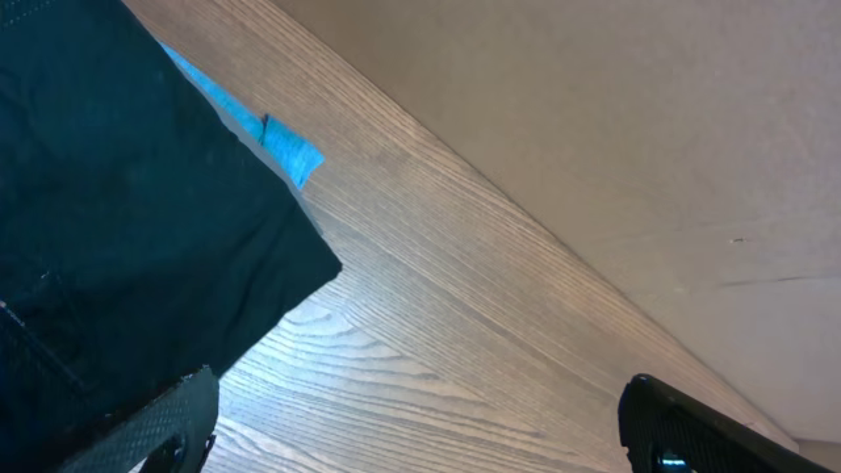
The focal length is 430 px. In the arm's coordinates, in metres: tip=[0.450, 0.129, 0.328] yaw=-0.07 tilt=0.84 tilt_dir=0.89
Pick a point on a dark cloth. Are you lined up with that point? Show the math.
Dark cloth: pixel (164, 251)
Going straight down, the gripper lands at: (233, 344)
Gap right in the picture ≈ -0.047 m
Gap up in the picture ≈ 0.059 m
Picture right, in the arm's axes = (cos(yaw), sin(yaw)) = (cos(-0.07), sin(-0.07)) = (0.998, -0.070)
Picture up, in the arm's axes = (-sin(yaw), cos(yaw)) = (0.070, 0.998)
Move = gap right × picture right + gap up × picture up = -0.047 × (0.998, -0.070) + 0.059 × (0.070, 0.998) = (-0.043, 0.062) m
Target = tip + move = (0.450, 0.129) + (-0.043, 0.062) = (0.407, 0.191) m
Length of the move = √((-0.043)² + 0.062²) = 0.075 m
Lined up (within 0.02 m)? 0.075 ≥ 0.02, so no
